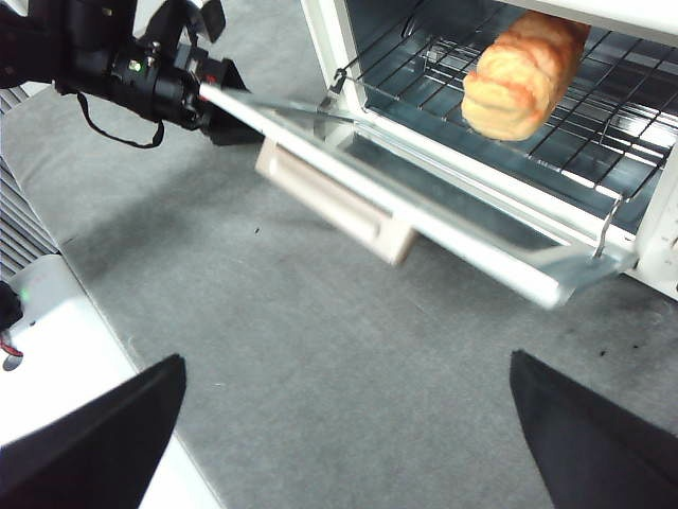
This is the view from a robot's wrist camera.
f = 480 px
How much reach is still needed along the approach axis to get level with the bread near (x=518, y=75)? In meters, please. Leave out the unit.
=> 0.220
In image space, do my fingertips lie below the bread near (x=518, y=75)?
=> yep
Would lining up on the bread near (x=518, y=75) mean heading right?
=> yep
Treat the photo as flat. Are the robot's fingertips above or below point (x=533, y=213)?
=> below
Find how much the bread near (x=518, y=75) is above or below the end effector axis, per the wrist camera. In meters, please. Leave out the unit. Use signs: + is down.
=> -0.067
